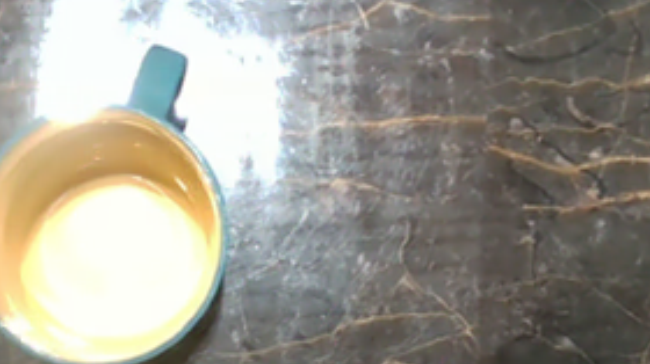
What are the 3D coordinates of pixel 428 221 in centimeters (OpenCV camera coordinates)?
(4.2, 1.6, 43.7)

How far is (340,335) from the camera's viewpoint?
1.407ft

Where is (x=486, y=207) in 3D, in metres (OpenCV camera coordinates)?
(0.065, 0.011, 0.441)

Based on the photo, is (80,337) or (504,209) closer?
(80,337)

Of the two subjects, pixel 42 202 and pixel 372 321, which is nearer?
pixel 42 202

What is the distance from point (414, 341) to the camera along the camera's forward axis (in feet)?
1.42

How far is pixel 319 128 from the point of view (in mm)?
435

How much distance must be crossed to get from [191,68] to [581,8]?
0.527 ft

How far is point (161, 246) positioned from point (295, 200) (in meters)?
0.06

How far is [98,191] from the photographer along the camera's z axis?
420 mm

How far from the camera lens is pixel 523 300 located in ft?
1.44

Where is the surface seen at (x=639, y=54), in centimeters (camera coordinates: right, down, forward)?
(12.7, -5.1, 45.4)

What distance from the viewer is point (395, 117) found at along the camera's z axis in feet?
1.44

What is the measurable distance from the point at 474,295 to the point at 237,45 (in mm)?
141

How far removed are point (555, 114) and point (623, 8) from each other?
5.1 cm

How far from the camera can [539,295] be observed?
441 millimetres

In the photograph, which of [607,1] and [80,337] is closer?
[80,337]

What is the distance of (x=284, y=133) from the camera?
43.3 centimetres

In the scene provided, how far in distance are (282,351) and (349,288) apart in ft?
0.12

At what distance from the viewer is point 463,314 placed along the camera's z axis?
0.44 meters

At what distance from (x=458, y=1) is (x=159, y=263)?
162mm
